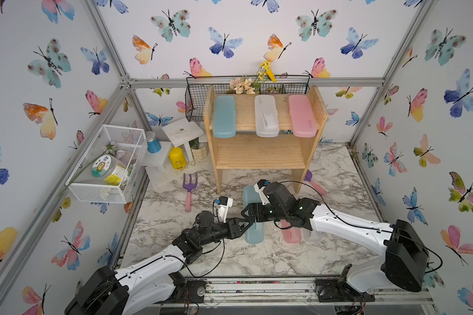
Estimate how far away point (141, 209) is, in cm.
97.1
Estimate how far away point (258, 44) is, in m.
0.866
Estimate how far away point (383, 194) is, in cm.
101.8
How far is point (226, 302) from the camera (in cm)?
74.1
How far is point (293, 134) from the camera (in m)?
0.664
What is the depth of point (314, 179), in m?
1.086
